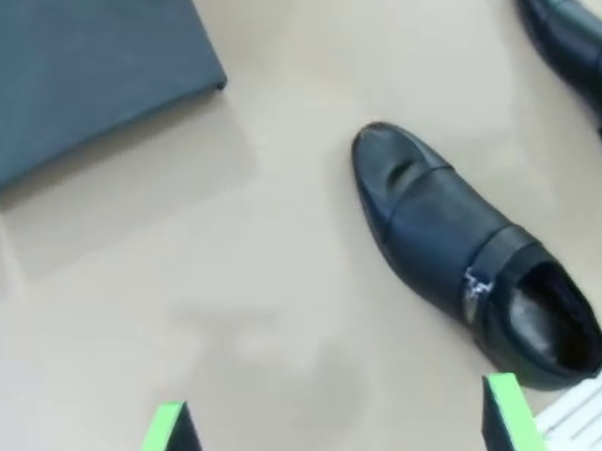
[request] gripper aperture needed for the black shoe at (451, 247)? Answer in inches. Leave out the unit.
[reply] 3
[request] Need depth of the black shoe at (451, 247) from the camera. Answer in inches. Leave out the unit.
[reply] 15
